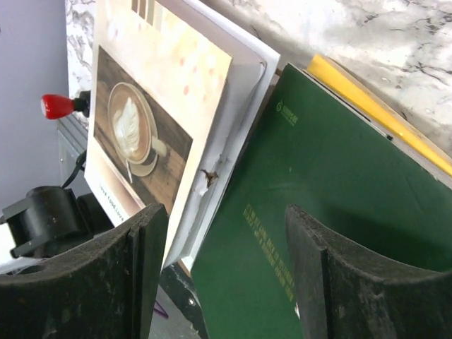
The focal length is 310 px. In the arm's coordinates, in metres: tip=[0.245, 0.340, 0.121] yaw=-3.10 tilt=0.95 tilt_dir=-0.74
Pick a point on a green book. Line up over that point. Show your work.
Green book: pixel (324, 162)
Going straight down, the gripper lands at: (288, 186)
Offset right in the image ≈ 0.024 m
Offset up in the image ≈ 0.019 m
Image right, in the arm's axes = (cos(yaw), sin(yaw)) = (cos(-3.10), sin(-3.10)) = (-0.999, -0.042)
Image up, in the arm's axes = (-sin(yaw), cos(yaw)) = (0.042, -0.999)
Move = offset right * image right + offset up * image up = 0.024 * (-0.999, -0.042) + 0.019 * (0.042, -0.999) = (-0.023, -0.020) m
Target = tip + move = (0.245, 0.340) + (-0.023, -0.020) = (0.222, 0.320) m
Length of the move = sqrt((-0.023)^2 + (-0.020)^2) = 0.030 m
Lined up to begin with (within 0.02 m)? 0.030 >= 0.02, so no
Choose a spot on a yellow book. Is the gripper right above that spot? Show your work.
Yellow book: pixel (324, 68)
Going straight down, the gripper lands at: (288, 186)
Offset right in the image ≈ 0.001 m
Offset up in the image ≈ 0.069 m
Image right, in the arm's axes = (cos(yaw), sin(yaw)) = (cos(-3.10), sin(-3.10)) = (-0.999, -0.042)
Image up, in the arm's axes = (-sin(yaw), cos(yaw)) = (0.042, -0.999)
Move = offset right * image right + offset up * image up = 0.001 * (-0.999, -0.042) + 0.069 * (0.042, -0.999) = (0.002, -0.069) m
Target = tip + move = (0.245, 0.340) + (0.002, -0.069) = (0.247, 0.271) m
Length of the move = sqrt(0.002^2 + (-0.069)^2) = 0.069 m
Lined up (within 0.02 m)? 0.069 >= 0.02, so no
